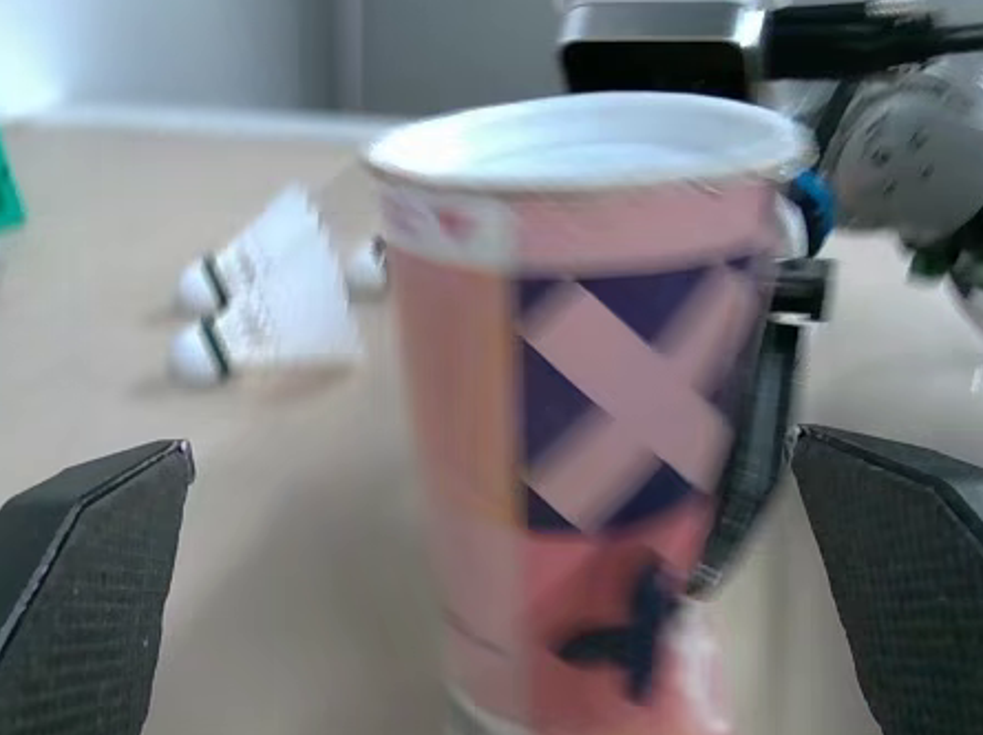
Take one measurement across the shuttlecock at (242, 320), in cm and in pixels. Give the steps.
Actual size ≈ 7.6 cm
Opposite edges: (182, 330), (348, 303)
Apparent size = √((348 − 182)² + (330 − 303)²) = 168 px
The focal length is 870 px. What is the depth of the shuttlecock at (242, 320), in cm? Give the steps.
Distance = focal length × actual size / apparent size = 870 × 7.6 / 168 = 39.4 cm
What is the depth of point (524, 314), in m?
0.130
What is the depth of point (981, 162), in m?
0.278
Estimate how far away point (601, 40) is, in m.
0.192
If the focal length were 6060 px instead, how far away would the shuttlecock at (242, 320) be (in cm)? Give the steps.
Distance = focal length × actual size / apparent size = 6060 × 7.6 / 168 = 274.1 cm
